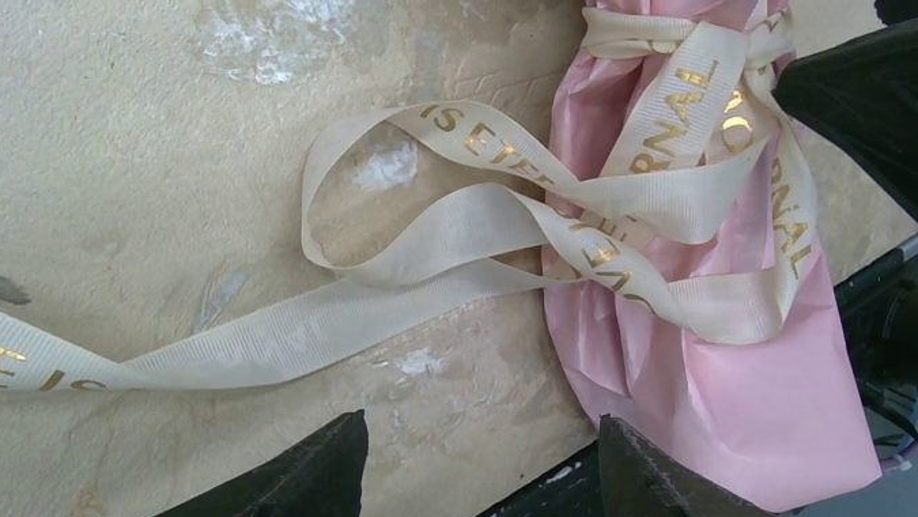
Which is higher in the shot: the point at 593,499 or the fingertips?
The fingertips.
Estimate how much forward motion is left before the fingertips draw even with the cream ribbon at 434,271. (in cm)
6.3
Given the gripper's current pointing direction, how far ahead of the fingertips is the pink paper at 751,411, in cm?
3.7
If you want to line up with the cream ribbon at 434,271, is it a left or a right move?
left
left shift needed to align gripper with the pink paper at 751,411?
No.
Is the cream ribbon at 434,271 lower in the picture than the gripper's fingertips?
No.
